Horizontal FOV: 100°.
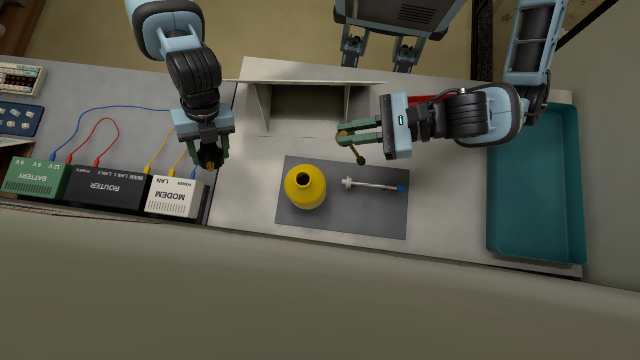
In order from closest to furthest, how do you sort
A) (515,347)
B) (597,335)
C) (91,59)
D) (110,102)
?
(515,347) → (597,335) → (110,102) → (91,59)

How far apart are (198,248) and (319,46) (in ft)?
6.168

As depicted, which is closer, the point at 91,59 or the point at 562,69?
the point at 562,69

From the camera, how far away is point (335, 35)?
1870mm

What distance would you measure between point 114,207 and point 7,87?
63.6 cm

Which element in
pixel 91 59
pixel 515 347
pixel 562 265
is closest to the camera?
pixel 515 347

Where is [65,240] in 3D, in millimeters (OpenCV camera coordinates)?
(-174, 41, 185)

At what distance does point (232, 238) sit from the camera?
20.65 inches

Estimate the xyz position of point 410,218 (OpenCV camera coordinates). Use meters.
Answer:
(0.277, 0.118, 0.831)

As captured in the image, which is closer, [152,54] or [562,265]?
[152,54]

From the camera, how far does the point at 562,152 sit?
857 mm

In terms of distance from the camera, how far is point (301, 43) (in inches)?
73.36

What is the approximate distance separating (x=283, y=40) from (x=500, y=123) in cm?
173.4

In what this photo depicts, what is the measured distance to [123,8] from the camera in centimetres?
195.8

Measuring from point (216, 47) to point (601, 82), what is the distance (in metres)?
1.986

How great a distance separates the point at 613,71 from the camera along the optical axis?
0.786 m

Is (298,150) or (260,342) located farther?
(298,150)

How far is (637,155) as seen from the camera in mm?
695

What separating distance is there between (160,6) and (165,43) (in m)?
0.052

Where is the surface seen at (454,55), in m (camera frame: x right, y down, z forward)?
(0.902, -0.835, 1.817)

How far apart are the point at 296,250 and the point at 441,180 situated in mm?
608

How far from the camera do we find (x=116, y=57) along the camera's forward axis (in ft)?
6.148

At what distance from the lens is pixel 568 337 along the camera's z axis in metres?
0.109
